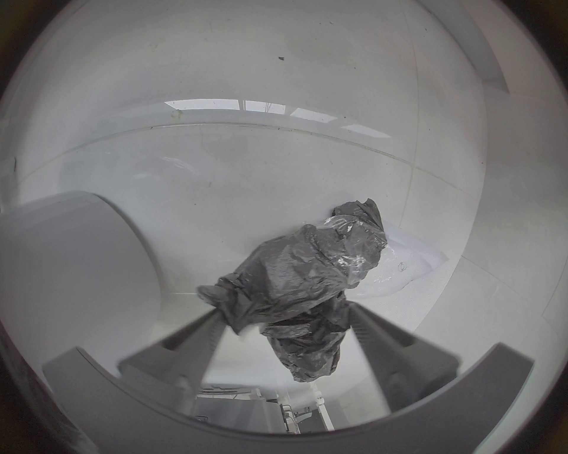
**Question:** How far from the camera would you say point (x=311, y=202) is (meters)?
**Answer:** Roughly 0.142 meters from the viewpoint.

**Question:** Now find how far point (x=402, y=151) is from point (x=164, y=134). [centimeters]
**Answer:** Roughly 24.4 centimeters in a straight line.

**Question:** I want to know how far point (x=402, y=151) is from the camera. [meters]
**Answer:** Looks like 0.144 meters.

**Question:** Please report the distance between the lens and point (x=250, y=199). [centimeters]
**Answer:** 13.0 centimeters from the camera.

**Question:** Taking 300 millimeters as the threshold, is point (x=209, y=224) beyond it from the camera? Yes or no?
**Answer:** No.

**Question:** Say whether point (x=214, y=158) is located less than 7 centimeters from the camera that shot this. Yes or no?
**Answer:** No.

